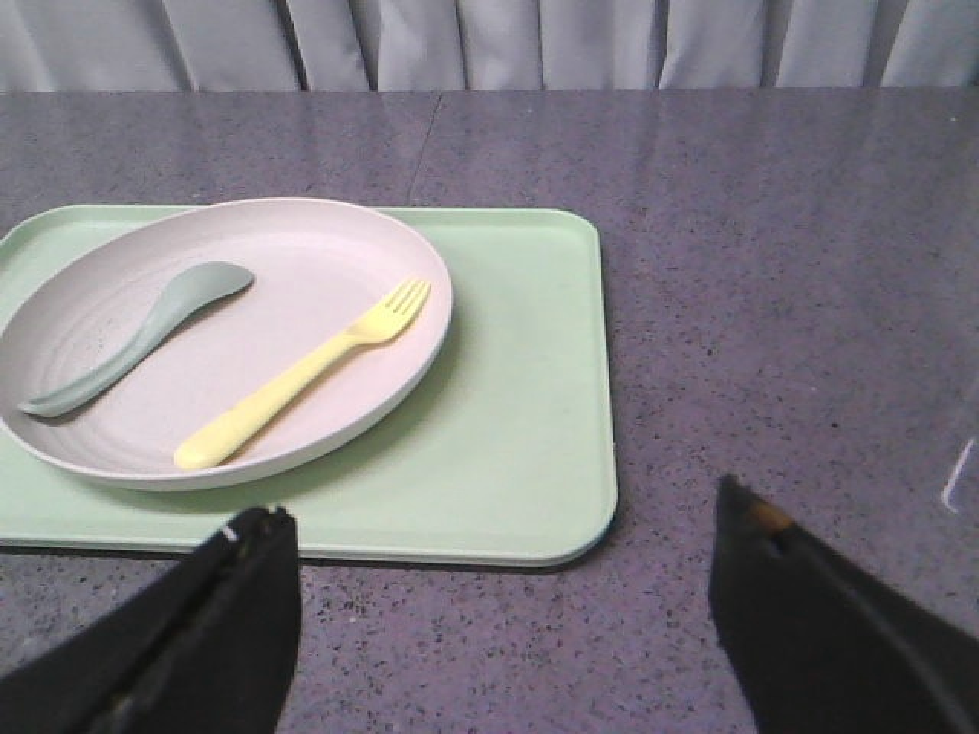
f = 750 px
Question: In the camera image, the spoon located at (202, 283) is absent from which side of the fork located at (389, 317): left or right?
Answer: Right

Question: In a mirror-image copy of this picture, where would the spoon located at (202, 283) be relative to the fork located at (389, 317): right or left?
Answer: Right

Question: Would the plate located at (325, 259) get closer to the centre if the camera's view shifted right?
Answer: No

